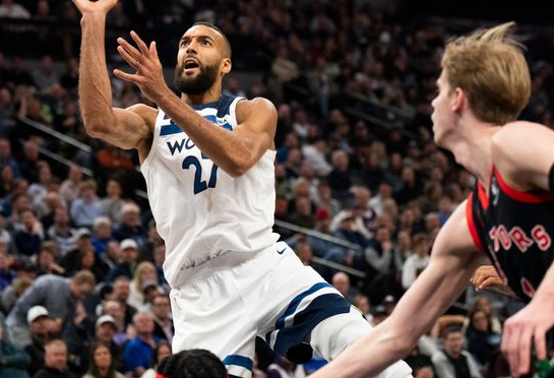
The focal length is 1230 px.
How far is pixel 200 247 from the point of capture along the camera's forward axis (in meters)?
6.62

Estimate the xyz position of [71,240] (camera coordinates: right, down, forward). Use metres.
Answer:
(-2.66, 0.66, 15.81)

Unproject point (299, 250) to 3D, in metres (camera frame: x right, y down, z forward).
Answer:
(0.30, 0.82, 16.40)

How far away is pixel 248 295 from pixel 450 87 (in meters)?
2.64

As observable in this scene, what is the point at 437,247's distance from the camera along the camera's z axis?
4401mm

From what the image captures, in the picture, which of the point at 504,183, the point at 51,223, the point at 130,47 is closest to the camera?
the point at 504,183

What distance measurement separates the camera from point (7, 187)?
54.8 feet

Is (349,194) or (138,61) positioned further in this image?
(349,194)

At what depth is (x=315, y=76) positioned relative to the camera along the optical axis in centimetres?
2608

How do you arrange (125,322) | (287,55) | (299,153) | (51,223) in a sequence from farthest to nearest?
(287,55)
(299,153)
(51,223)
(125,322)

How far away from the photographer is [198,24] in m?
7.13

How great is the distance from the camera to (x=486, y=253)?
4330 millimetres

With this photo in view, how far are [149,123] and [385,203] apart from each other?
512 inches

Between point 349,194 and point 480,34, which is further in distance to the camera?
point 349,194

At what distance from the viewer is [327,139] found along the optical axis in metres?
23.7

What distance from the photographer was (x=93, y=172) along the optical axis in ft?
62.0

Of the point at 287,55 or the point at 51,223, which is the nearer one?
the point at 51,223

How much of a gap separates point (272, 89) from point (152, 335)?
1260cm

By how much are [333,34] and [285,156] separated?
8.28 metres

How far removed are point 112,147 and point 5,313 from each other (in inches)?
234

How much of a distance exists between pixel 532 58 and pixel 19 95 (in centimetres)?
1675

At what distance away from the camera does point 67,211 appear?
16481mm

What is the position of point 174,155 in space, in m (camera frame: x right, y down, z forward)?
(-0.56, -0.18, 6.69)
